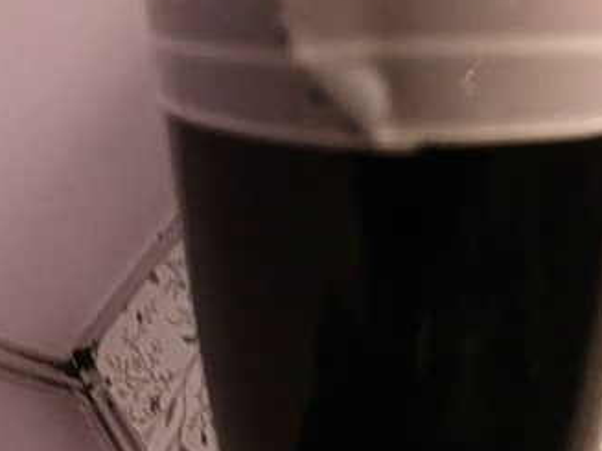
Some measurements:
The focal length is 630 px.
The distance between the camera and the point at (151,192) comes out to 630mm.
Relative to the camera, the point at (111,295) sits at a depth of 666mm.
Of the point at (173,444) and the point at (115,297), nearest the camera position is the point at (173,444).
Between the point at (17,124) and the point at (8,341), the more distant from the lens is the point at (8,341).
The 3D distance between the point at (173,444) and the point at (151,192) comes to 248mm.
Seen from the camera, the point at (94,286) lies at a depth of 649mm.
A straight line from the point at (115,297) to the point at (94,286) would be 25mm long.
